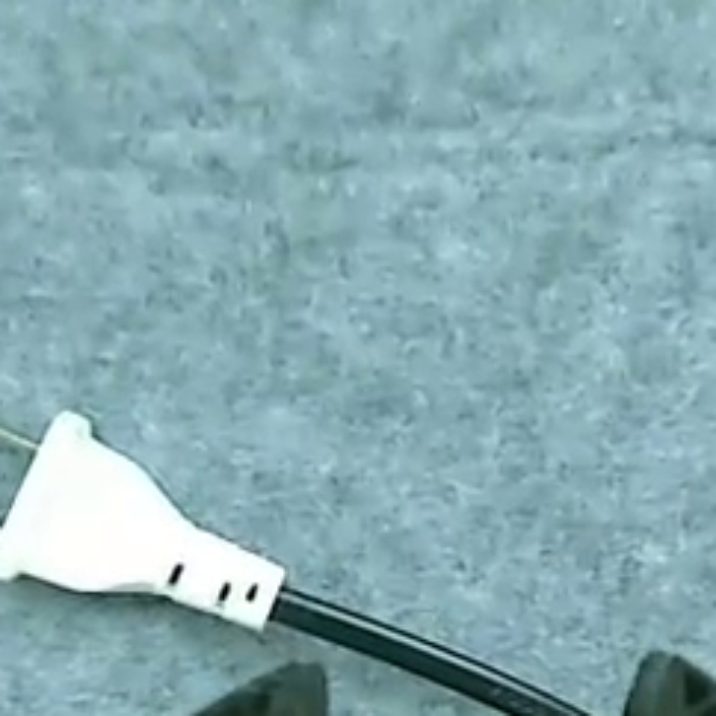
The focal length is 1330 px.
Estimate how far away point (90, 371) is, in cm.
19.0
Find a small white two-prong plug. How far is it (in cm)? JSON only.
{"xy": [93, 528], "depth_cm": 18.3}
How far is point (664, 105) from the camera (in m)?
0.194
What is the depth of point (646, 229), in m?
0.197
